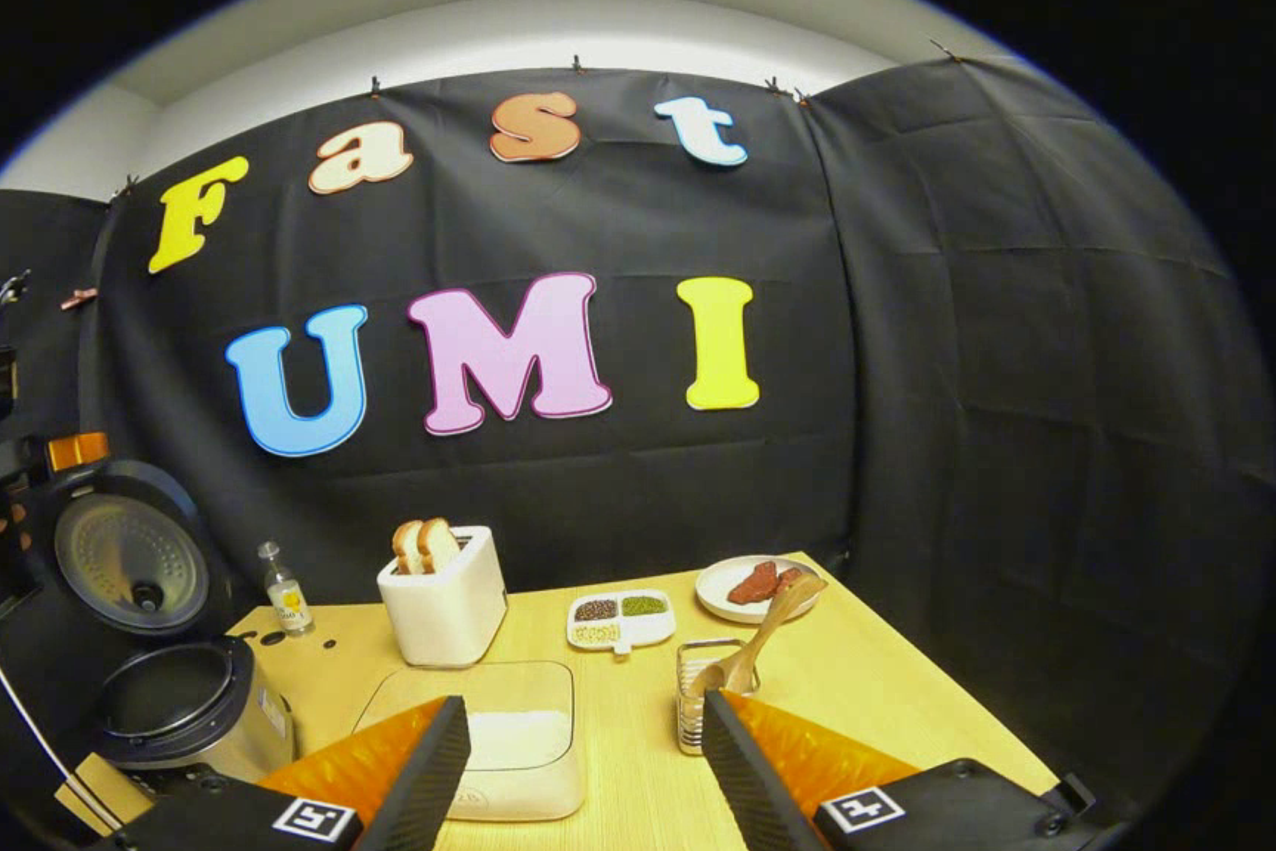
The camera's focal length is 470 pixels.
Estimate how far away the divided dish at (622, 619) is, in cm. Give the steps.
Real size ≈ 16.0 cm
Opposite edges: (566, 630), (673, 616)
Size in pixels = √((673 − 566)² + (630 − 616)²) = 108 px
Depth = focal length × real size ÷ size in pixels = 470 × 16.0 ÷ 108 = 69.6 cm
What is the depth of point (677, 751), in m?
0.402
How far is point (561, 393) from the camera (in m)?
0.874
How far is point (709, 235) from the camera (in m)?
0.858
